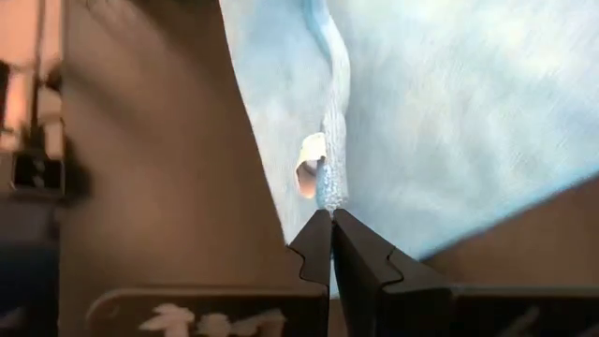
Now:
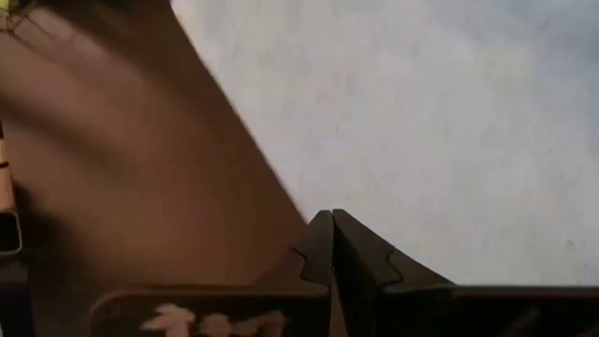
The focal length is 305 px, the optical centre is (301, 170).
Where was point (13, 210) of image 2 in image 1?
[60, 157]
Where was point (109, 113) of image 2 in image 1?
[161, 92]
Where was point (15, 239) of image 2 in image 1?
[58, 183]
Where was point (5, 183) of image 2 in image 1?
[55, 133]
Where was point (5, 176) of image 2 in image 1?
[56, 127]
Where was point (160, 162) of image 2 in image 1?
[198, 142]
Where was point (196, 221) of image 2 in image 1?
[220, 197]
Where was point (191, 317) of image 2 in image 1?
on the gripper
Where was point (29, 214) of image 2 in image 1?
[72, 164]
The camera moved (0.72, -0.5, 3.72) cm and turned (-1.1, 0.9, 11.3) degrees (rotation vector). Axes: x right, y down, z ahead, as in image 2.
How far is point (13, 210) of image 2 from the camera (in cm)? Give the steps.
Match in image 1: (60, 157)
Lens distortion: small
Without the rotation = (60, 157) rotated by (1.1, -0.9, -11.3) degrees = (54, 200)
Shift in x = 54 − 13 = 41 px
Pixels from centre = 54 − 301 = -247 px
Depth = (focal length × move right − pixels from centre × move ahead) / shift = (305 × 0.72 − (-247) × 3.72) / 41 = (219.6 − (-918.84)) / 41 = 1138.44 / 41 = 27.8 cm
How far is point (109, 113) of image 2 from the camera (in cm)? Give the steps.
Match in image 1: (161, 92)
Lens distortion: small
Without the rotation = (161, 92) rotated by (1.1, -0.9, -11.3) degrees = (141, 115)
Shift in x = 141 − 109 = 32 px
Pixels from centre = 141 − 301 = -160 px
Depth = (focal length × move right − pixels from centre × move ahead) / shift = (305 × 0.72 − (-160) × 3.72) / 32 = (219.6 − (-595.2)) / 32 = 814.8 / 32 = 25.5 cm
